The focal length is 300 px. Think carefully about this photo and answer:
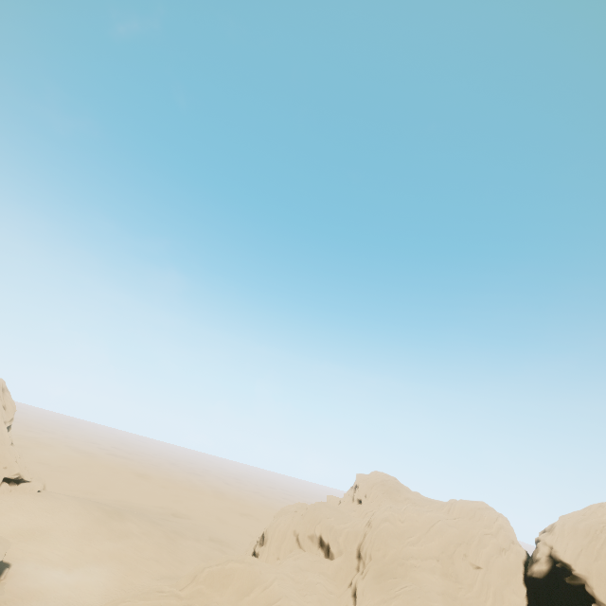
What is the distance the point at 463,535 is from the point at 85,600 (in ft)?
176

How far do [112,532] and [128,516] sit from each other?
11725 millimetres

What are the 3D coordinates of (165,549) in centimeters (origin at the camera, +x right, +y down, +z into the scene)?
(-2803, 5019, 6166)

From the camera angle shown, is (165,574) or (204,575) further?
(165,574)

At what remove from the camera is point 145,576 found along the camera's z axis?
51.3 metres

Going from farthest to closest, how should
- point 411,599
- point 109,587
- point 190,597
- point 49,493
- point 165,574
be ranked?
point 49,493 → point 165,574 → point 109,587 → point 411,599 → point 190,597

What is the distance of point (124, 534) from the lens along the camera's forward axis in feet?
192

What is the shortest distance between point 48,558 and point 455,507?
62785 mm

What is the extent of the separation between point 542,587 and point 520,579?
7.47 ft

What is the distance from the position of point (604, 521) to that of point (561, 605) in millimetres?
11276

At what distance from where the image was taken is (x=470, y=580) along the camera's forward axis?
39.8 metres

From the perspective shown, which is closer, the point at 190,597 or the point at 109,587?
the point at 190,597

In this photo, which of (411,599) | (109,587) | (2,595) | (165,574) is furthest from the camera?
(165,574)

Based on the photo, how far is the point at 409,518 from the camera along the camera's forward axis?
45188 mm

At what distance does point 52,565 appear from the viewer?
44.2 m

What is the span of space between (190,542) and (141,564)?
2263 centimetres

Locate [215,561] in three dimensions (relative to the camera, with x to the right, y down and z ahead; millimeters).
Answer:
(-9702, 28685, 33562)

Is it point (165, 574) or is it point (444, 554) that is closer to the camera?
point (444, 554)

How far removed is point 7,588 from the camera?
3847 centimetres

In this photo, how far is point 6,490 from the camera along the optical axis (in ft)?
182

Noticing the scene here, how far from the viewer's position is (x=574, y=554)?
3497 cm

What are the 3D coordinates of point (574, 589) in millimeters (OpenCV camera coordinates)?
(30273, 31963, 33812)

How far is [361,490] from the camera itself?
57.7 metres
